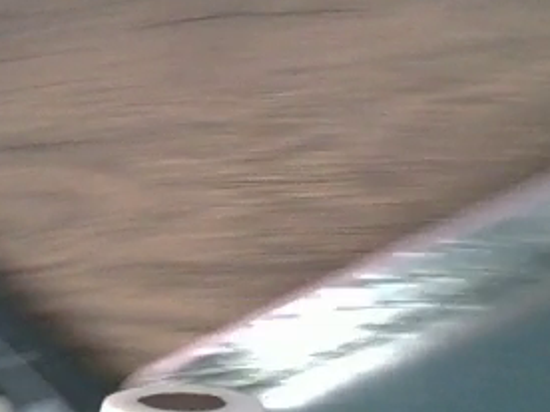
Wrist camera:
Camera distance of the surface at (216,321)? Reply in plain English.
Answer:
Close to 226 mm.
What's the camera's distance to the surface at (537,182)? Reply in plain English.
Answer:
Roughly 203 mm from the viewpoint.
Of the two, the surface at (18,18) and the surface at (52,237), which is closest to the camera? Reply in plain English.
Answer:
The surface at (52,237) is closer.
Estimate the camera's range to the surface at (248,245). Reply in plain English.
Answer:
Somewhere near 231 mm.
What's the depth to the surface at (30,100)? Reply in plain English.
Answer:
That's 293 mm.
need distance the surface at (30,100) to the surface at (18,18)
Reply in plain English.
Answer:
The distance is about 43 mm.
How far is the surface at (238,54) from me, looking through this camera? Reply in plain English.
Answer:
257 mm from the camera.
